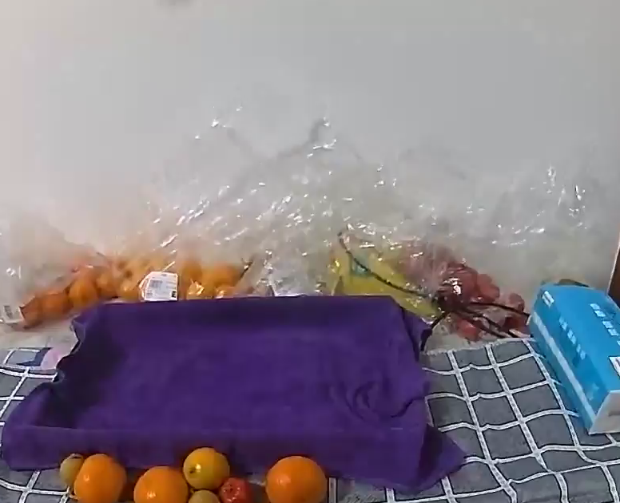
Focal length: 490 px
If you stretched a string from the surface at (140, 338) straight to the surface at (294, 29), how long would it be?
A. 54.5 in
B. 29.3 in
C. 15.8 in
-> C.
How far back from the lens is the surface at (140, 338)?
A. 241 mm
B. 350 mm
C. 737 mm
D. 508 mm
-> D.
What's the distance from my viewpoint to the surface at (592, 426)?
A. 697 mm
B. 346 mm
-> B.
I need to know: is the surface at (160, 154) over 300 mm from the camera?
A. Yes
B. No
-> A.
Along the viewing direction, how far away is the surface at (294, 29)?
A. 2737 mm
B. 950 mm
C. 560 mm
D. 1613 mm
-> C.
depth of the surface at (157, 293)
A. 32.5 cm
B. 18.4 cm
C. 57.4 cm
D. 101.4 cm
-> C.
